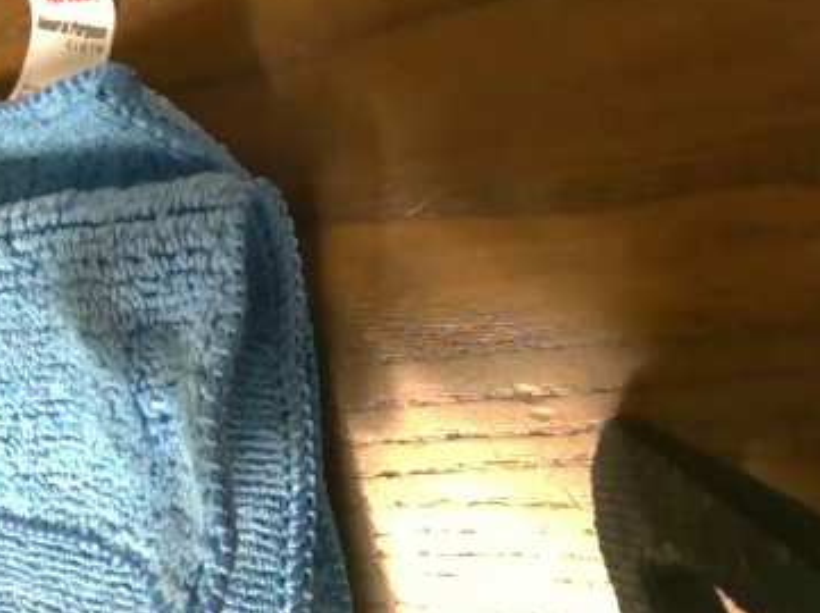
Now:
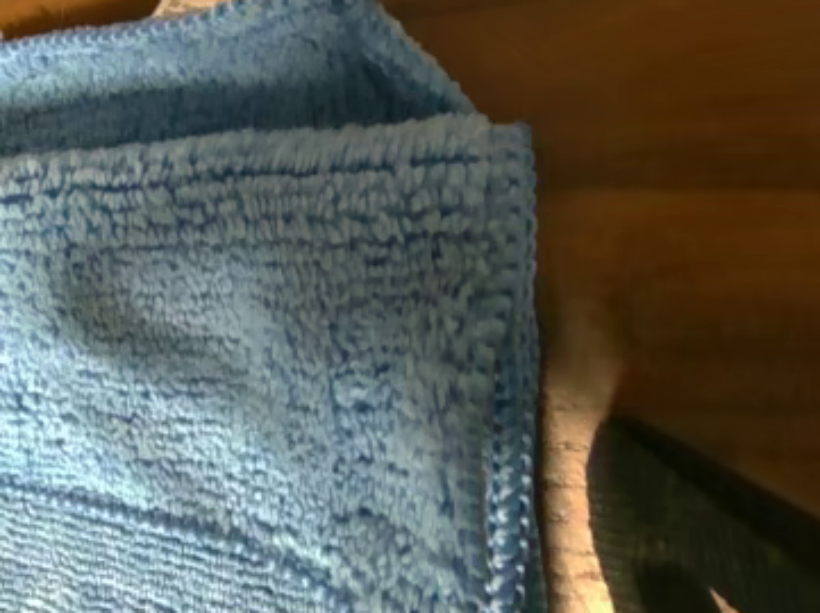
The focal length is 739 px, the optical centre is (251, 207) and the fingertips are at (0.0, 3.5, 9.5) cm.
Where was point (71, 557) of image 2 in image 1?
out of view
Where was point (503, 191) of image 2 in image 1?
[230, 234]
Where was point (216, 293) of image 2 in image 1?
[54, 326]
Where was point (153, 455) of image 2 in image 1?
[28, 469]
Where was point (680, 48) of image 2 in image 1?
[391, 105]
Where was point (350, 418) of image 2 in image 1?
[156, 427]
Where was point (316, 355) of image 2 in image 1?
[120, 374]
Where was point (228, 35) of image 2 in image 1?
[48, 116]
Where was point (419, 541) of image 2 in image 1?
[195, 527]
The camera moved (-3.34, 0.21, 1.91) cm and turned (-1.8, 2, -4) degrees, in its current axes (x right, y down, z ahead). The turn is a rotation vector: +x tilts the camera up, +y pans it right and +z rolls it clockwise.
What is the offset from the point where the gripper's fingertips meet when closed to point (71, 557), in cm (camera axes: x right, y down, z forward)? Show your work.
Same point in image 1: out of view, so can't triangulate
Depth by eye ~ 13.2 cm
Right of the camera = (x - centre x) * depth / focal length = (71 - 251) * 13.2 / 739 = -3.2 cm
Down from the camera = (y - centre y) * depth / focal length = (557 - 207) * 13.2 / 739 = 6.3 cm
Offset = (right, down, depth) - fingertips = (-3.2, 6.3, 13.2) - (0.0, 3.5, 9.5) = (-3.2, 2.8, 3.7) cm
Is that point where the fingertips would close? no
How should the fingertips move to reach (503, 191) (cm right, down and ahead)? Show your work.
Same point in image 1: (230, 234)
Lens distortion: small
With the camera's turn undone = (230, 234) rotated by (1.8, -2, 4) degrees = (203, 208)
Shift in x = 203 - 503 = -300 px
Pixels from centre = 203 - 251 = -48 px
Depth = (focal length * move right - pixels from centre * move ahead) / shift = (739 * (-3.34) - (-48) * 1.91) / (-300) = (-2468.26 - (-91.68)) / (-300) = -2376.58 / (-300) = 7.9 cm
Right of the camera = (x - centre x) * depth / focal length = (503 - 251) * 7.9 / 739 = 2.7 cm
Down from the camera = (y - centre y) * depth / focal length = (191 - 207) * 7.9 / 739 = -0.2 cm
Offset = (right, down, depth) - fingertips = (2.7, -0.2, 7.9) - (0.0, 3.5, 9.5) = (2.7, -3.7, -1.6) cm
Is that point where the fingertips would close? no
